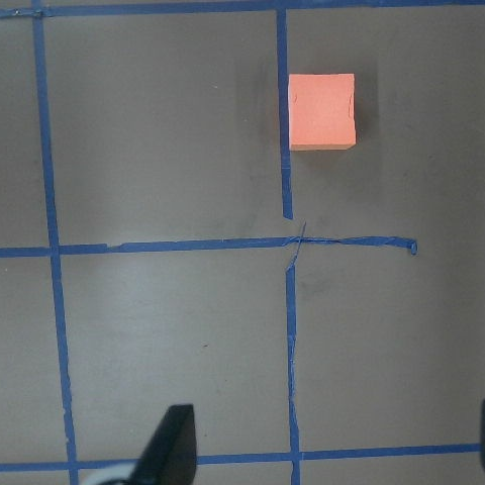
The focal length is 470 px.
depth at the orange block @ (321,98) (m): 0.425
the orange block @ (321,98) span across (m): 0.058
